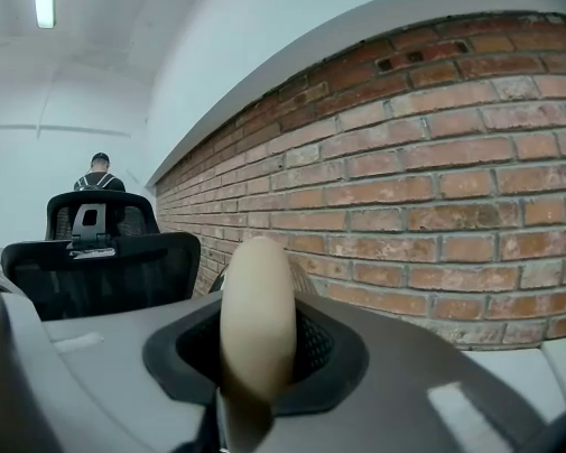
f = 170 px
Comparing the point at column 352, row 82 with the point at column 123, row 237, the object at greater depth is the point at column 352, row 82.
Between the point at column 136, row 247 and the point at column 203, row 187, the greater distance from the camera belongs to the point at column 203, row 187.
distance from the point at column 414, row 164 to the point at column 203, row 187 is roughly 0.895 m
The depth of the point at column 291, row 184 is 0.483 m.
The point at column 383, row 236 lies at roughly 0.345 m from the camera.
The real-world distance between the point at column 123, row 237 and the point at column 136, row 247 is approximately 0.036 m.
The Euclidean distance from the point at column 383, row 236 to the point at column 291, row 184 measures 0.275 m.
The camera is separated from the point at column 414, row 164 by 0.289 m.
